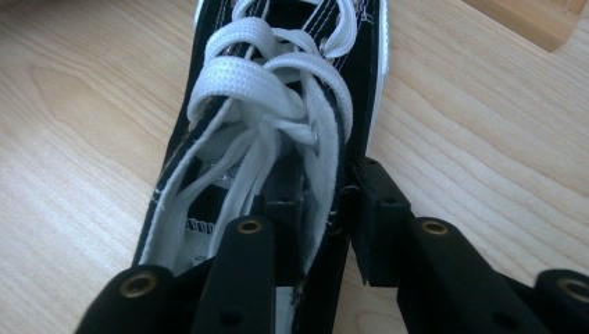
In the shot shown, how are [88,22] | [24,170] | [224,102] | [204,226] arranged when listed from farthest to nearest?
1. [88,22]
2. [24,170]
3. [204,226]
4. [224,102]

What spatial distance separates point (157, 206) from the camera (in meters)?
0.09

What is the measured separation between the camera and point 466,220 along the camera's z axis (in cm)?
14.9

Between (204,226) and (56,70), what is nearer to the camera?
(204,226)

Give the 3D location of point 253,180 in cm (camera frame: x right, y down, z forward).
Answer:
(-1.5, 0.5, 11.1)

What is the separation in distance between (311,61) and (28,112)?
6.00 inches

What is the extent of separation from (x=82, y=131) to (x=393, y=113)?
0.524 feet

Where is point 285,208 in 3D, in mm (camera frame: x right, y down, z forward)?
(-2, 10, 77)

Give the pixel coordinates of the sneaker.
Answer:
(278, 105)

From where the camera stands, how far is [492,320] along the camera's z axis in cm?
4.8

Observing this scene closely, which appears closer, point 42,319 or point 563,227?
point 42,319

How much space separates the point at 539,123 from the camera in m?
0.16

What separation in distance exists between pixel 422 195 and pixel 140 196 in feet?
0.45

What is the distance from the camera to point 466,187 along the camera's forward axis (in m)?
0.15

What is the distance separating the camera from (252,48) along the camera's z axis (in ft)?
0.30

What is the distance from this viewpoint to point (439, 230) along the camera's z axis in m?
0.07

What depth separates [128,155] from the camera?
14.8 cm

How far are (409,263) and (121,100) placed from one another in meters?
0.15
